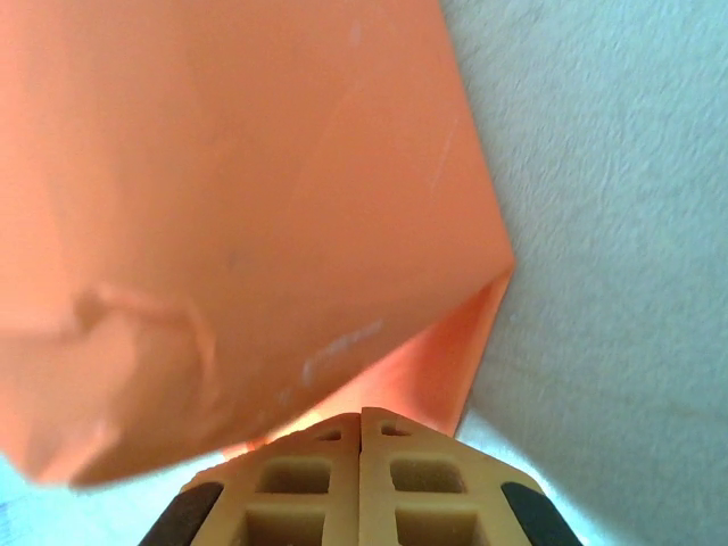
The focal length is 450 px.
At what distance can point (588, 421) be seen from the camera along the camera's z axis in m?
0.082

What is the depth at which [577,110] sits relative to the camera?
3.01 inches

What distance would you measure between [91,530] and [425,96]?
1.224 feet

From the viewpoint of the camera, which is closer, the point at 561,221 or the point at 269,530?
the point at 269,530

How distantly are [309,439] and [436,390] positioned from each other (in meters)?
0.035

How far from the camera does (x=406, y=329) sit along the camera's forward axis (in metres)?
0.078

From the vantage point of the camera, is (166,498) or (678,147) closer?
(678,147)

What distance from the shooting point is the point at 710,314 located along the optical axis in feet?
0.223

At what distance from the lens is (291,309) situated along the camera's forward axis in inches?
2.67

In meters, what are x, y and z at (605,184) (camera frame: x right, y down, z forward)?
(0.041, -0.014, 0.075)

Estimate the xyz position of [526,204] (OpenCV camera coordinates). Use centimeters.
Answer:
(3.1, -1.2, 8.4)

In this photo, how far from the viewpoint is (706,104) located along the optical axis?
0.065m

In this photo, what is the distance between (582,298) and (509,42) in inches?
1.93

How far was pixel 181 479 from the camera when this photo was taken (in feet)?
0.663

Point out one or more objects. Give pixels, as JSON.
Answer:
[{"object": "paper", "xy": [228, 205]}]

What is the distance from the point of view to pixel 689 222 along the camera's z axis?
68mm

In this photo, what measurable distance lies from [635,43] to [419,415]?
0.084m
